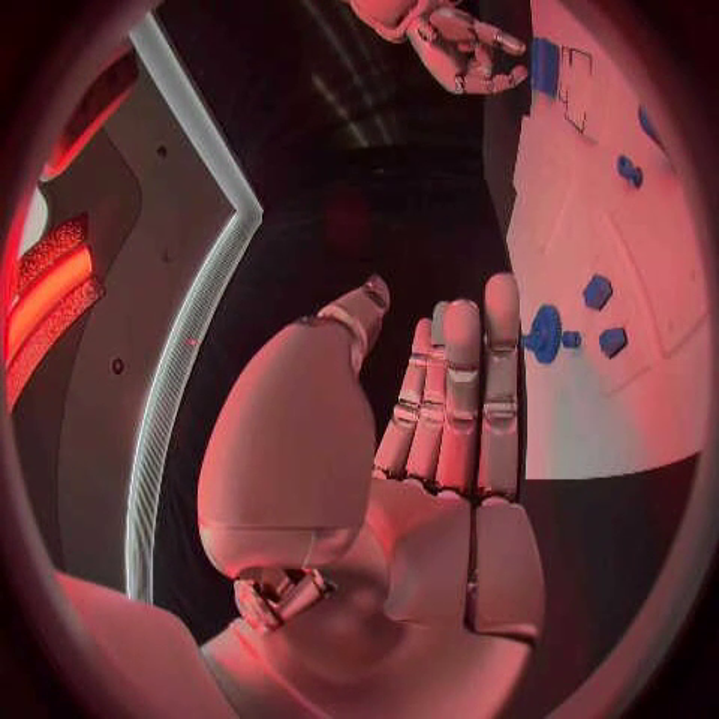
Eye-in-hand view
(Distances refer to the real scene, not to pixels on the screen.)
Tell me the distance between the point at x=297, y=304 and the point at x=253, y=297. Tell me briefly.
Around 37.3 cm.
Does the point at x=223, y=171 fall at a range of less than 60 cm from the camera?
no
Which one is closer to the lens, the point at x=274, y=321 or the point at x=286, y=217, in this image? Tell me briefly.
The point at x=274, y=321 is the nearer one.
